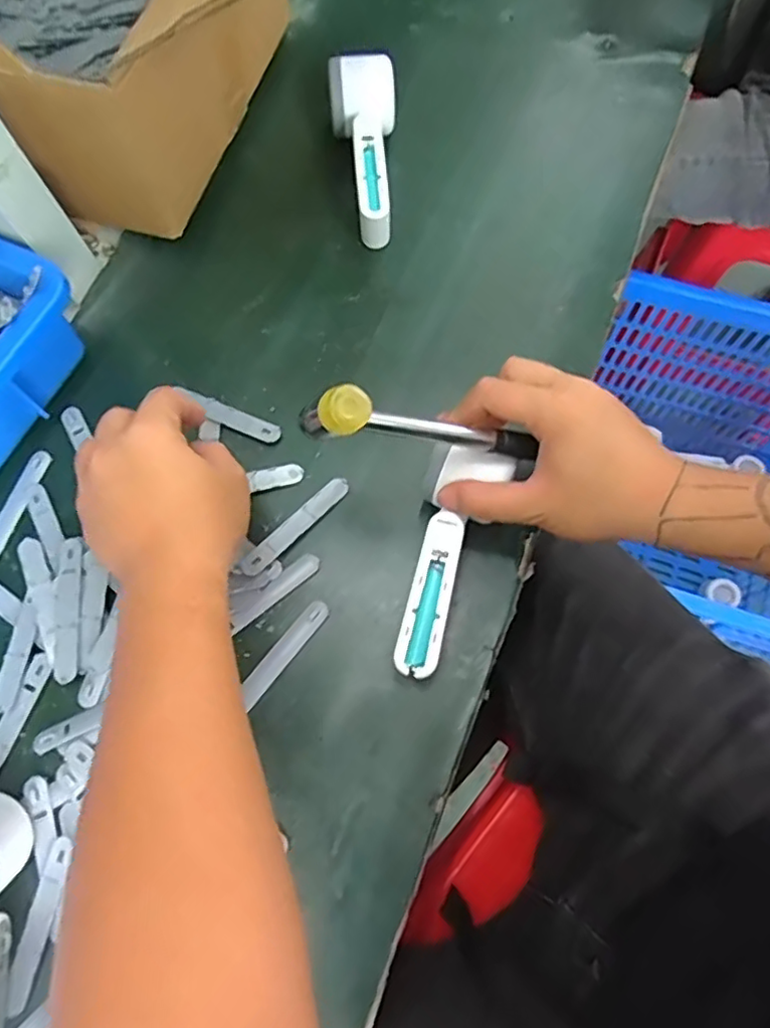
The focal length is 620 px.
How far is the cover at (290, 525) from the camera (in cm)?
44.0
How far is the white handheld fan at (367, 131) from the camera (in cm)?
52.0
